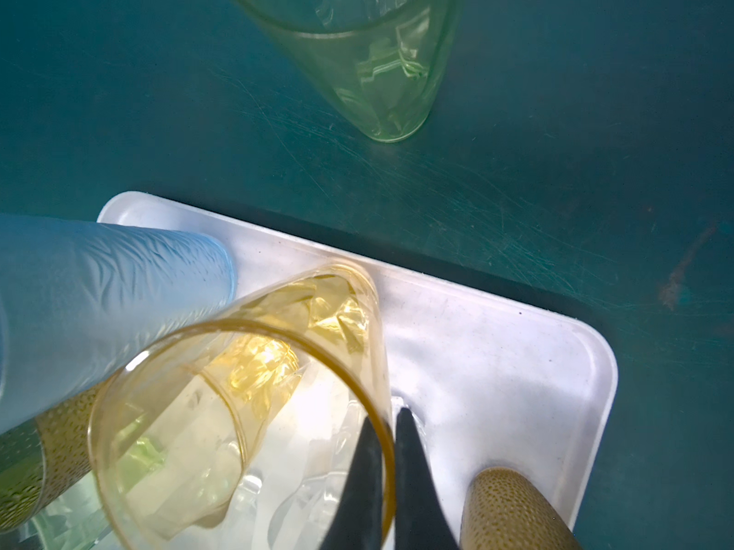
Please give distance of the spot at pixel x=562, y=247 from the spot at pixel x=296, y=185.
[A] 7 cm [B] 19 cm [C] 31 cm [D] 12 cm
[B]

Please give distance of the spot at pixel x=458, y=399 from the spot at pixel x=676, y=233.
[A] 12 cm [B] 6 cm [C] 17 cm [D] 8 cm
[C]

Please give distance of the spot at pixel x=612, y=486 from the spot at pixel x=675, y=30.
[A] 6 cm [B] 28 cm [C] 3 cm [D] 13 cm
[B]

How far from the camera would you say the spot at pixel x=562, y=247 is?
[A] 36 cm [B] 20 cm
[B]

Would you say the spot at pixel x=612, y=486 or the spot at pixel x=711, y=174 is farther from the camera?
[A] the spot at pixel x=612, y=486 [B] the spot at pixel x=711, y=174
[A]

